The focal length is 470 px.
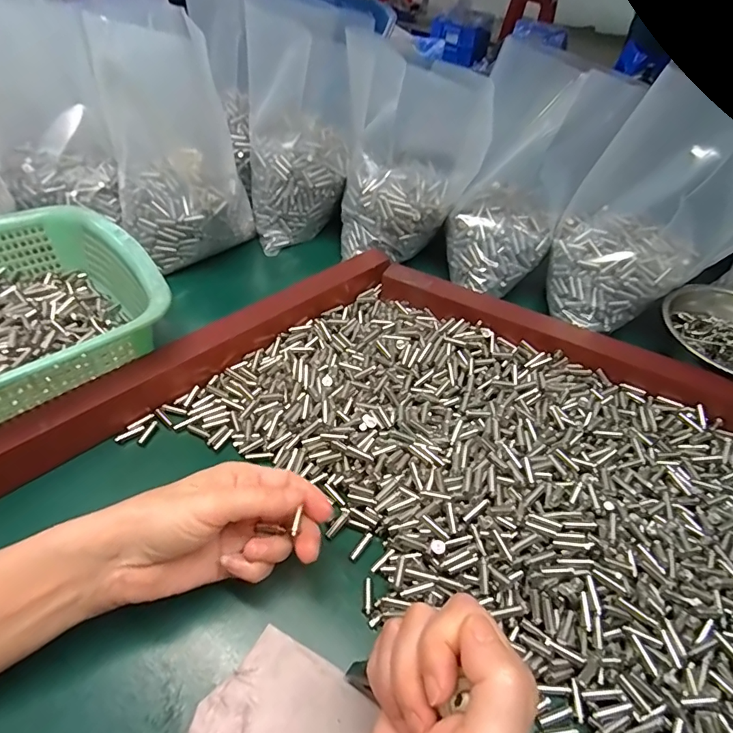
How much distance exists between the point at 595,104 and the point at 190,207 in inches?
14.64

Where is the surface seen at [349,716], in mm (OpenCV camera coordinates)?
(-9, 186, 248)

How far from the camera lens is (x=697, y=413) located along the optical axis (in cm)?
38.9

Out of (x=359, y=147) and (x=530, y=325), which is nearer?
(x=530, y=325)

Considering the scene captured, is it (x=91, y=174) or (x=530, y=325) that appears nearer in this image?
(x=530, y=325)

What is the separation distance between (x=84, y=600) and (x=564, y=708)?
0.26 meters

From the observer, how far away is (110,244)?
41.0 centimetres

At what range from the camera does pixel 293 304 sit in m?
0.43

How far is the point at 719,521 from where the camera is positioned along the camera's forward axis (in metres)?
0.33

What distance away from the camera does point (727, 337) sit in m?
0.43

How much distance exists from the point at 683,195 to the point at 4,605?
0.53 metres

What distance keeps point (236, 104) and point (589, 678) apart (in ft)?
1.99

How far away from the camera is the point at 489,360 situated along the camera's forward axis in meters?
0.43

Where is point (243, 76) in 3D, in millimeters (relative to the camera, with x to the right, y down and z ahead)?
(-133, -313, 505)

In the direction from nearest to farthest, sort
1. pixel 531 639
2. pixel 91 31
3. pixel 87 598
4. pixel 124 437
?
pixel 87 598
pixel 531 639
pixel 124 437
pixel 91 31

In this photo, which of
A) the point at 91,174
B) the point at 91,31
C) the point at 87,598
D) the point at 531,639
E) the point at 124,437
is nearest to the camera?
the point at 87,598

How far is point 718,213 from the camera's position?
40.6 cm

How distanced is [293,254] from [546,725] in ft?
1.58

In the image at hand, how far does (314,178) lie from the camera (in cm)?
50.6

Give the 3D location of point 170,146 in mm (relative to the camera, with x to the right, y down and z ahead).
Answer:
(-208, -233, 496)

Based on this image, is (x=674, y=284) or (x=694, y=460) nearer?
(x=694, y=460)

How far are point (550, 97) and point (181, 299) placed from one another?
409 millimetres

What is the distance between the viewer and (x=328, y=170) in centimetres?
50.7
